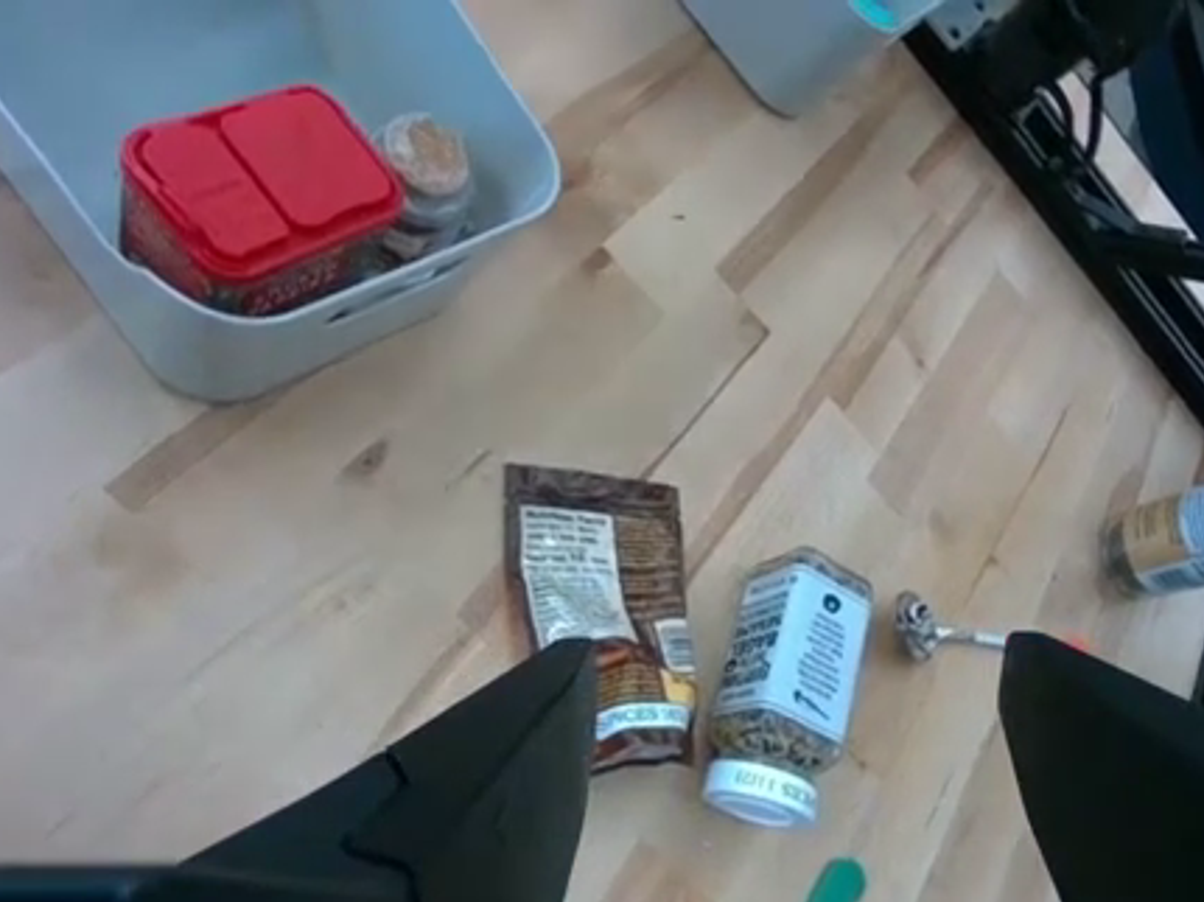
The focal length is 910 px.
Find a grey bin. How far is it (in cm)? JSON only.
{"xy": [57, 71], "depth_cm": 30.8}
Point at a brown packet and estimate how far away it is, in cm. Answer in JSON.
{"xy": [592, 528], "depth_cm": 37.0}
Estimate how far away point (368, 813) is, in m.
0.065
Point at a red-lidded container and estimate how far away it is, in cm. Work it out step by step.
Location: (261, 194)
Edges: (121, 242), (389, 172)
Apparent size = √((389 - 121)² + (242 - 172)²) = 277 px
Actual size ≈ 7.6 cm
Depth = focal length · actual size / apparent size = 910 · 7.6 / 277 = 25.0 cm
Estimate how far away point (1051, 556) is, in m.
0.541
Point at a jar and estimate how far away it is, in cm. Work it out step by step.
Location: (779, 718)
Edges: (754, 821), (821, 555)
Apparent size = √((821 - 754)² + (821 - 555)²) = 274 px
Actual size ≈ 11.0 cm
Depth = focal length · actual size / apparent size = 910 · 11.0 / 274 = 36.5 cm
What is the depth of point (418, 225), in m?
0.316
